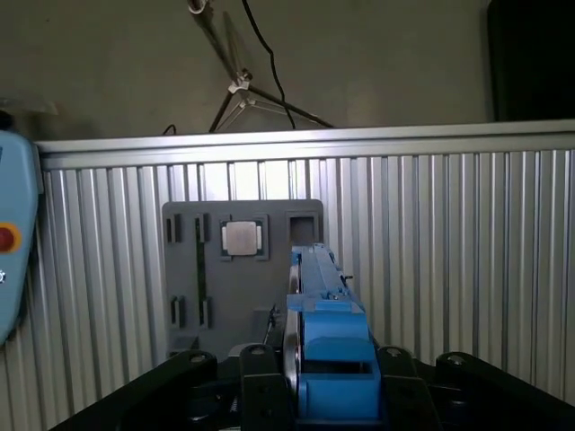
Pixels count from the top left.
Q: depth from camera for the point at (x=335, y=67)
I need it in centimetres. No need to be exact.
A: 120 cm
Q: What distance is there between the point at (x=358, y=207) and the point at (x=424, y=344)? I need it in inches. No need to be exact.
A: 8 in
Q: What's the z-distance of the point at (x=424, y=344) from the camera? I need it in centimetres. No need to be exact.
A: 47 cm
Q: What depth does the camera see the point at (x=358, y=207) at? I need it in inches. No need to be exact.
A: 18 in
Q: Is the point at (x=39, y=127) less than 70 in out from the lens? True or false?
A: true
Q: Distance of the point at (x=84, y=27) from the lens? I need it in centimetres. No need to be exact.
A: 121 cm
